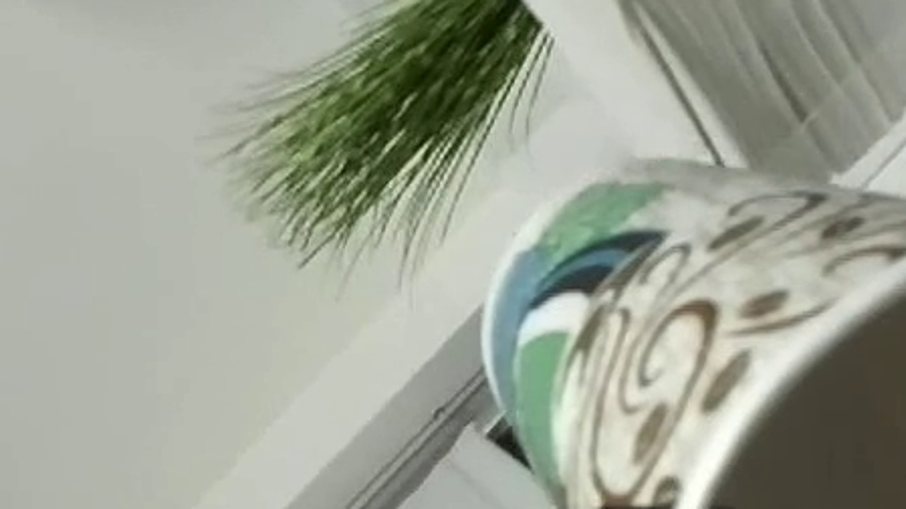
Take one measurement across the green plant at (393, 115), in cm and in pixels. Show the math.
Actual size ≈ 12.5 cm
Edges: (343, 46), (455, 201)
Size in the image = sqrt((455 - 343)^2 + (201 - 46)^2) = 191 px
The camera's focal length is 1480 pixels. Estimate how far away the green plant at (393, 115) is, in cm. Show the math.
Depth = focal length * actual size / size in the image = 1480 * 12.5 / 191 = 96.9 cm
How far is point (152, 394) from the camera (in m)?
1.377
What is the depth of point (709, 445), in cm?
16.0
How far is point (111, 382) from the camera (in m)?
1.362
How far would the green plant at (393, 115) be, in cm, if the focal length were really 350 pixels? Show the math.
Depth = focal length * actual size / size in the image = 350 * 12.5 / 191 = 22.9 cm
